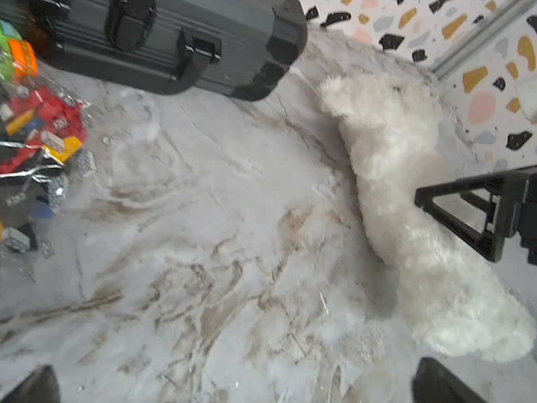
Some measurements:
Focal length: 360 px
> Give me the range from the camera to the fur.
1. 14 cm
2. 29 cm
3. 61 cm
2
> What lateral offset separates the fur from the gripper's fingertips?
1. 19 cm right
2. 19 cm left
1
